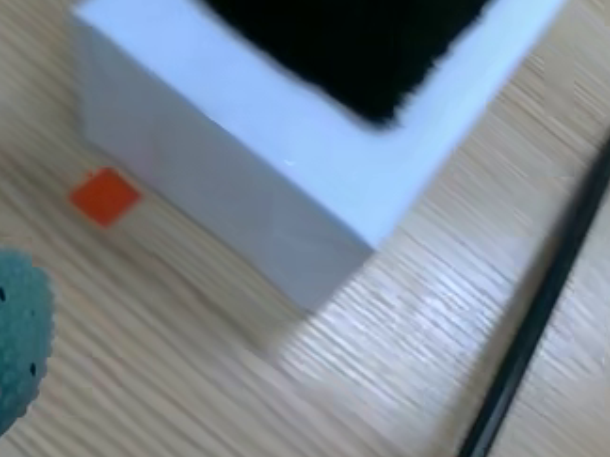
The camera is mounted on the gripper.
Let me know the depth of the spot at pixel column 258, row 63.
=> 230 millimetres
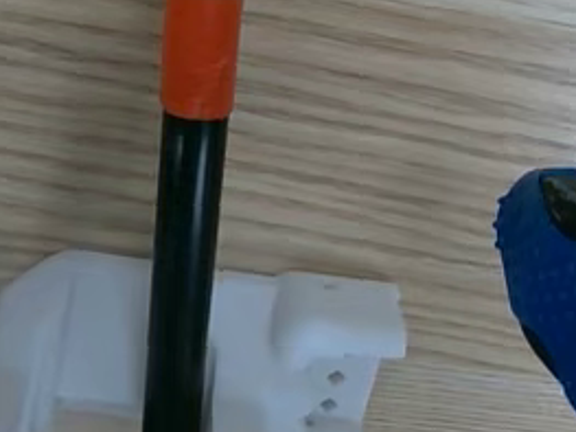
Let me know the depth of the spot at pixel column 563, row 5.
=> 173 millimetres
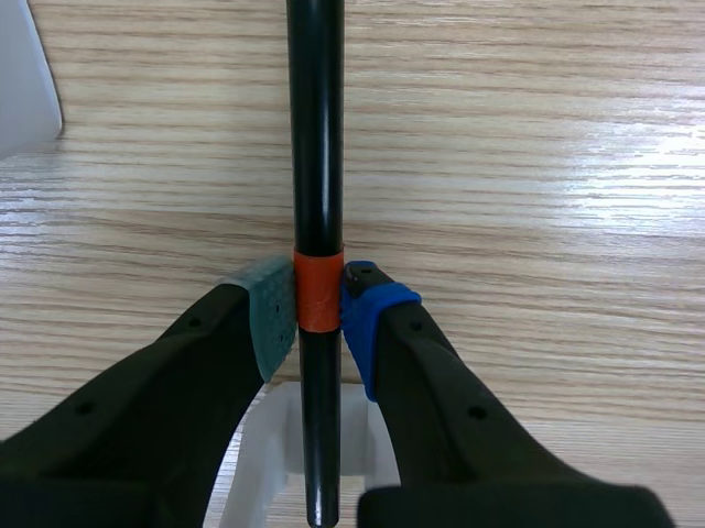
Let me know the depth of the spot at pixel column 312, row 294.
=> 111 millimetres
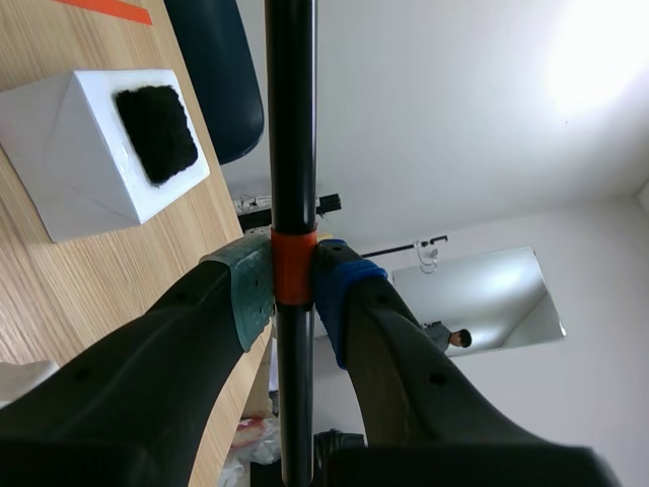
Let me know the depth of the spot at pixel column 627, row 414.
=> 2035 millimetres
